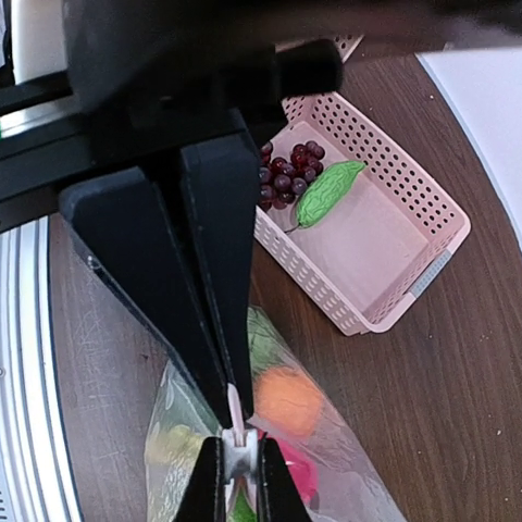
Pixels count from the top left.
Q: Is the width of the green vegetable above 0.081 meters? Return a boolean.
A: false
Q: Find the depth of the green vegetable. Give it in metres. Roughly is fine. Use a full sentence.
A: The distance from the camera to the green vegetable is 0.44 meters.
